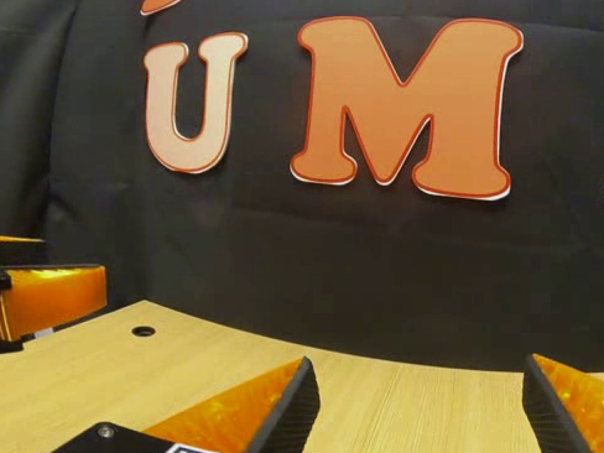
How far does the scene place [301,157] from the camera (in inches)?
21.99

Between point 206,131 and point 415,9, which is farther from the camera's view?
point 206,131

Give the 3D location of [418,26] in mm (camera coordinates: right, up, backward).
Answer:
(139, 299, -444)

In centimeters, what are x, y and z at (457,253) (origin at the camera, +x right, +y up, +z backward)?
(20.0, -4.2, -48.6)

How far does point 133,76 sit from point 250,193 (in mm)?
396

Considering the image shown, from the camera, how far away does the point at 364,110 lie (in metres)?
0.499

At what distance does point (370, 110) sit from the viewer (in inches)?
19.47

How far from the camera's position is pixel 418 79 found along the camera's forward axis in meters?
0.456

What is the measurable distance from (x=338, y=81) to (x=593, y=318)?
1.690ft

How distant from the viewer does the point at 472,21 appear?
0.407 m

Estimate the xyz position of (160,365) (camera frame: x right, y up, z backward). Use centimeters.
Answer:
(-22.1, -22.9, -53.0)

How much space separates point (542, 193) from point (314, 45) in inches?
15.39

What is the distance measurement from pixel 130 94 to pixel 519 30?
70.2cm

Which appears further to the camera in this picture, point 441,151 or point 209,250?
point 209,250

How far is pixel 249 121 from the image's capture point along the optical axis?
0.591m

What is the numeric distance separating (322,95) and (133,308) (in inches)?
23.07

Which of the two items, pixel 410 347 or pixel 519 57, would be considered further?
pixel 410 347

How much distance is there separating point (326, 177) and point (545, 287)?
344mm

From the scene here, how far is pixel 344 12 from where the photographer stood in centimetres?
48.8

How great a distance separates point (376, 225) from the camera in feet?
1.735

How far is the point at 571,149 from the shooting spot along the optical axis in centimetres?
38.8
